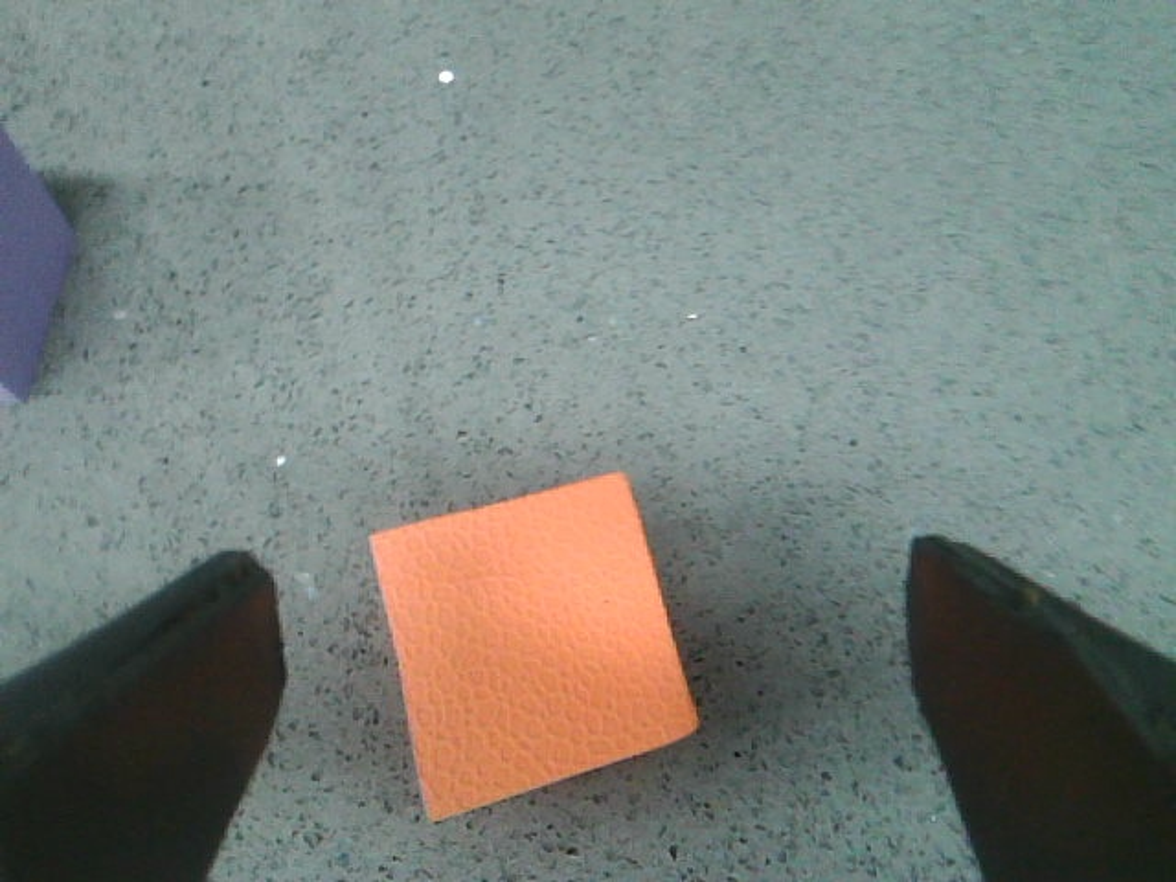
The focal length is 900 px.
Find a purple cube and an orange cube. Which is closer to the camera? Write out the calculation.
Purple cube: pixel (33, 230), depth ≈ 26.0 cm
Orange cube: pixel (537, 653), depth ≈ 18.9 cm
Depths: 18.9 < 26.0
Answer: orange cube
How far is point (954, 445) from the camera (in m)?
0.291
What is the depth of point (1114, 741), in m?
0.069
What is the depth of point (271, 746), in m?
0.233
